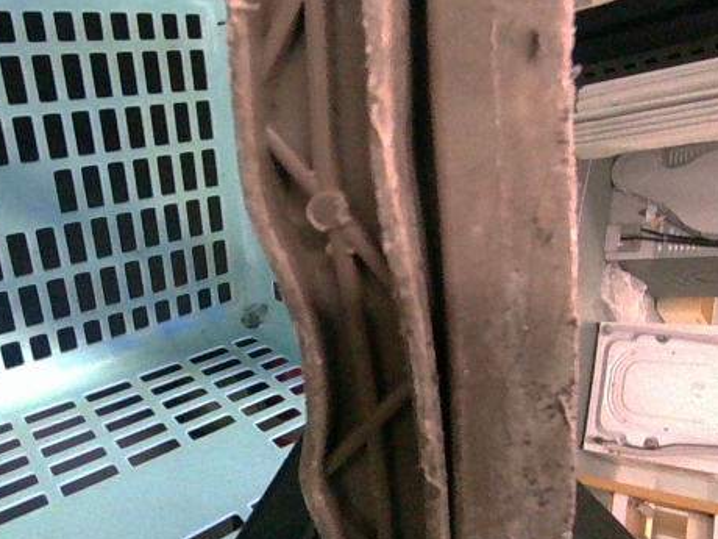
Operator: From the camera's viewpoint, is the surface at 339,466 closer in than the surface at 39,350? Answer in JSON.
Robot: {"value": true}
Operator: Relative to the camera, is the surface at 389,497 farther off than the surface at 131,263? Answer in JSON.
Robot: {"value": false}
Operator: Let me check the distance from the surface at 191,403 to the surface at 36,317. In inches, please. Answer in JSON.
Robot: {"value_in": 3.5}
Operator: From this vantage point, how far off is the surface at 191,403 (inches)? Answer in JSON.
Robot: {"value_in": 12.1}
Operator: What depth does the camera see the surface at 135,441 at (inches)? Answer in JSON.
Robot: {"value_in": 11.1}
Operator: How far from the camera would you say the surface at 36,317 is (inches)? Answer in JSON.
Robot: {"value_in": 12.1}
